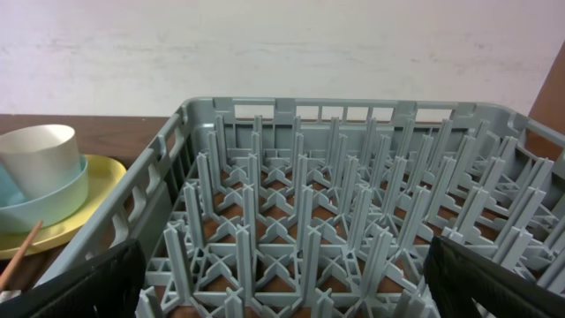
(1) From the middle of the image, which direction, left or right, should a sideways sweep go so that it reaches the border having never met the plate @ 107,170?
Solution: right
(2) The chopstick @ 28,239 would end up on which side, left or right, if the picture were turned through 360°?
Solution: left
